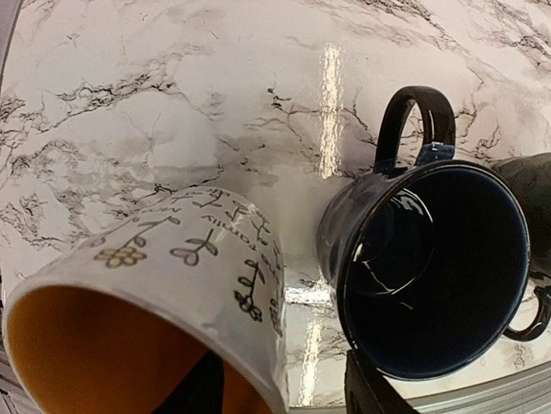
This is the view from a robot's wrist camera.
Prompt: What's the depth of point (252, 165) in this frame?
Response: It's about 171 mm away.

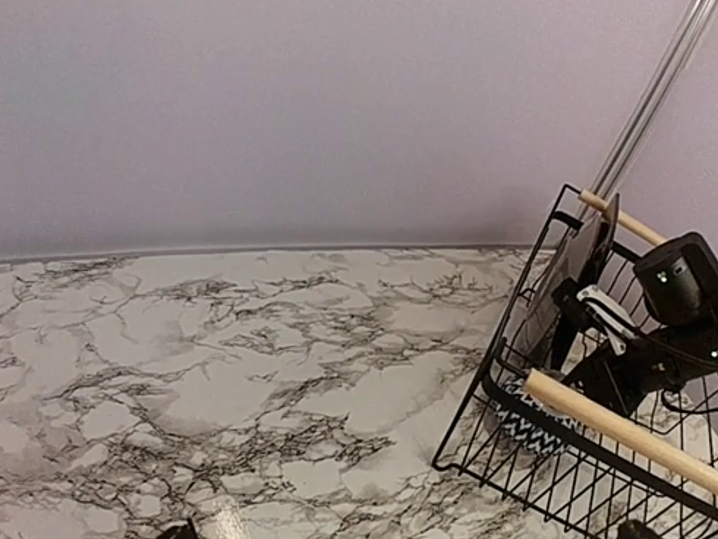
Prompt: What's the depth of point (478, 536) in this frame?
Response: It's about 424 mm away.

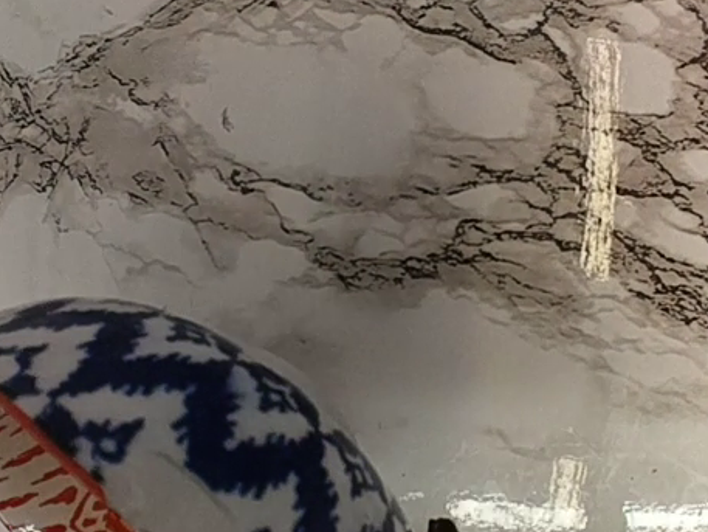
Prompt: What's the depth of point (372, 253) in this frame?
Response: It's about 145 mm away.

